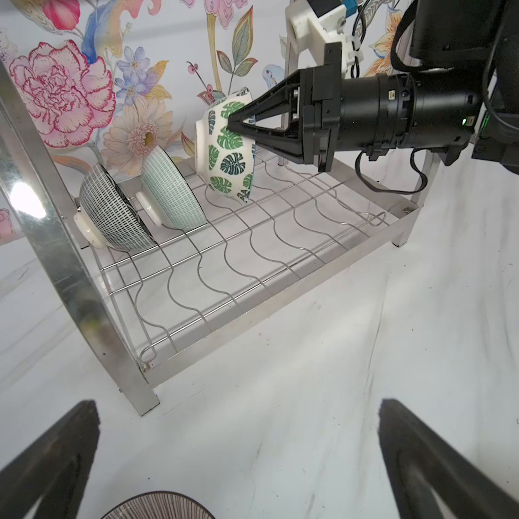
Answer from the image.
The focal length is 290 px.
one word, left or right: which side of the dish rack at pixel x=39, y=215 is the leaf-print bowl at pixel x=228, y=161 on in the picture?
right

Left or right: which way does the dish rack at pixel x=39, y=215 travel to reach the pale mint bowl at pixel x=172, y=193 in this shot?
right

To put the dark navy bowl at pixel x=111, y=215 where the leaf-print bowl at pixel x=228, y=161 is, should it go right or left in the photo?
right

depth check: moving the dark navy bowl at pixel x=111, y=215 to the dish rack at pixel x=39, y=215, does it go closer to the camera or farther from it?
closer

